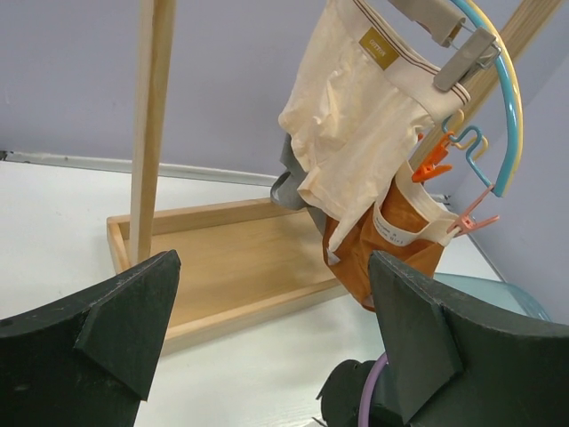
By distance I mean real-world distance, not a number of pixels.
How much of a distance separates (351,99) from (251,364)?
406 millimetres

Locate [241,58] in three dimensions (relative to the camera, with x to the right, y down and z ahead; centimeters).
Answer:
(-8.8, -30.8, 66.6)

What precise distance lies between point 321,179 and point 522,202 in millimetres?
699

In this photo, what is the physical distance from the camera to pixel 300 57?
2.261 feet

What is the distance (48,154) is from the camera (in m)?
0.706

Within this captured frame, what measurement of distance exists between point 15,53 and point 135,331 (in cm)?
68.9

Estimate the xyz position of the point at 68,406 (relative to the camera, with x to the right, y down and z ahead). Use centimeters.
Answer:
(-4.8, 4.1, 7.6)

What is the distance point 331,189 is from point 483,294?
0.454m

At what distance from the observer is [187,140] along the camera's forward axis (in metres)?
0.769

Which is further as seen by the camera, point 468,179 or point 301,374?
point 468,179

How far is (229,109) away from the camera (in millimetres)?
739

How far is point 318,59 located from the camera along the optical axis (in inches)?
20.26

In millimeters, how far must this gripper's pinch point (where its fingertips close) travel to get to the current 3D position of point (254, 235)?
562

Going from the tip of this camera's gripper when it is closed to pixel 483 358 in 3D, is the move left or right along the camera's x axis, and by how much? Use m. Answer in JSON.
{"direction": "right", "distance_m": 0.042}

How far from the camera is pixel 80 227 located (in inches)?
23.62

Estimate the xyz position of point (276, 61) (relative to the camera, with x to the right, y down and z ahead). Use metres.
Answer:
(-0.022, -0.310, 0.687)

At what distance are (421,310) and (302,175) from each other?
553mm

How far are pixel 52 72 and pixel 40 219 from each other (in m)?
0.260

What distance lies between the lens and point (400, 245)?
44.4cm

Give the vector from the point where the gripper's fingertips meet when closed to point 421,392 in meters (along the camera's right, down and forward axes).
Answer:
(0.042, 0.030, -0.057)

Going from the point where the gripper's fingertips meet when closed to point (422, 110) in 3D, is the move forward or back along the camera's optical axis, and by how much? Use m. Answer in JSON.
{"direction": "forward", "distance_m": 0.159}

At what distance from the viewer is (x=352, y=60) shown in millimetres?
450

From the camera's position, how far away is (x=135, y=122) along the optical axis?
0.347 m

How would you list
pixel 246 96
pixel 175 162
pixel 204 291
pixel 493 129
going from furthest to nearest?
pixel 493 129 > pixel 175 162 > pixel 246 96 > pixel 204 291

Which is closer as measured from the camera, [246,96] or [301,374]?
[301,374]

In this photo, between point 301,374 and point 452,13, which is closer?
point 452,13

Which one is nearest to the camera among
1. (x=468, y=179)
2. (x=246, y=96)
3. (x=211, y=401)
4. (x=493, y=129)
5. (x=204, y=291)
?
(x=211, y=401)
